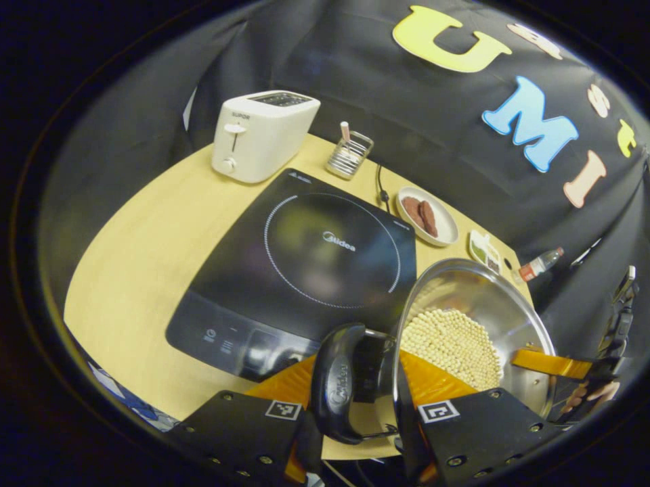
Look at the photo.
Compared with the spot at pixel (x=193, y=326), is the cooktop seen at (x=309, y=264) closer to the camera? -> No
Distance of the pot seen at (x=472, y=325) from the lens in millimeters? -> 204 millimeters
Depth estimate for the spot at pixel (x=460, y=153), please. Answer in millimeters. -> 558 millimeters
